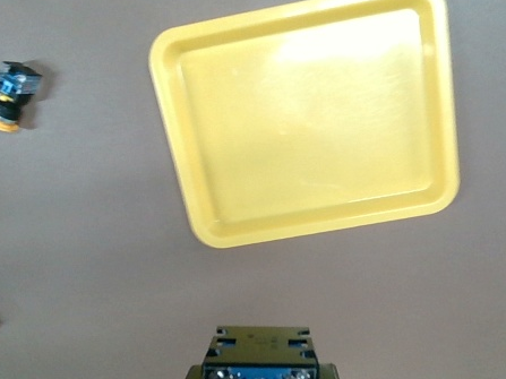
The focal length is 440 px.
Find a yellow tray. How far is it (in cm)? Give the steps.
Location: (308, 109)
Edge pixels: (170, 145), (452, 90)
Apparent span = sqrt((452 - 170)^2 + (145 - 90)^2) = 287 px
Real span: about 33.3 cm
Distance from the camera = focal length * real span / apparent span = 440 * 33.3 / 287 = 51.1 cm
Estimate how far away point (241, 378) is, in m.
0.126
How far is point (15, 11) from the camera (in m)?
0.504
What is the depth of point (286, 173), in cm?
55.5
